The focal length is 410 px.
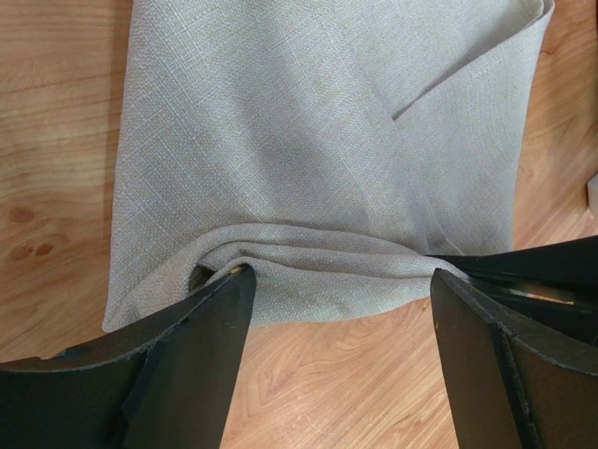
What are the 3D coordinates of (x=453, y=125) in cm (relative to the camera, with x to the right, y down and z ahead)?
(8.7, -5.6, 21.9)

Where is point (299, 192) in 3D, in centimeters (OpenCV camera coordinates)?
(0.1, -1.3, 17.1)

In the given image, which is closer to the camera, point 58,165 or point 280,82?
point 58,165

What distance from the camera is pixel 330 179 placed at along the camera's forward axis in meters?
0.176

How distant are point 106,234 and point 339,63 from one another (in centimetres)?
11.2

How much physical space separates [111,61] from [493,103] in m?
0.203

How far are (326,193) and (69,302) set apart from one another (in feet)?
0.332

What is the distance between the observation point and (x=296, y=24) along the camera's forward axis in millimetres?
159

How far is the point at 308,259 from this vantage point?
0.172m

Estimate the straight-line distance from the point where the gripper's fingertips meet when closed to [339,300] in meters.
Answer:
0.035

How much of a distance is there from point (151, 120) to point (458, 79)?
161mm

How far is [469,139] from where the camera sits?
0.751 feet

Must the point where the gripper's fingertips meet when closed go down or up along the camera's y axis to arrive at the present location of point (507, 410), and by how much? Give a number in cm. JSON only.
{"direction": "down", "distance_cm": 1.7}

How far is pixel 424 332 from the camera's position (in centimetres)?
23.8

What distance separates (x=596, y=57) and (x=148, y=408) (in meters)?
0.429

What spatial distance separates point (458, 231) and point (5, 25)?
0.725 ft

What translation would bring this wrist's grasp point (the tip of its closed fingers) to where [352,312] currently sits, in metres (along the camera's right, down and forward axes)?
(0.010, 0.020, 0.038)

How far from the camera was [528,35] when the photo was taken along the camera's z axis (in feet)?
0.748

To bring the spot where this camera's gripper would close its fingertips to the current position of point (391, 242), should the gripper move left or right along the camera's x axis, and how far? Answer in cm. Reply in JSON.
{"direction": "right", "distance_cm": 3.1}

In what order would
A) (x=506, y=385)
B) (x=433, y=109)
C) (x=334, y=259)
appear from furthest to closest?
(x=433, y=109) > (x=334, y=259) > (x=506, y=385)

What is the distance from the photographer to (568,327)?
14.2cm

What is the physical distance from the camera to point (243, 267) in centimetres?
15.1

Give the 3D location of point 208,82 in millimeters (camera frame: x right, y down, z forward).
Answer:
(-30, -48, 142)

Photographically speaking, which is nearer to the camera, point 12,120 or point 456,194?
point 12,120

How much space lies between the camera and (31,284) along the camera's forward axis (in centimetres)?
12.5

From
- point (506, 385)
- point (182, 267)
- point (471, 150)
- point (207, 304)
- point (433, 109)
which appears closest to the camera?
point (506, 385)

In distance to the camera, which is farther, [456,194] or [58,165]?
[456,194]
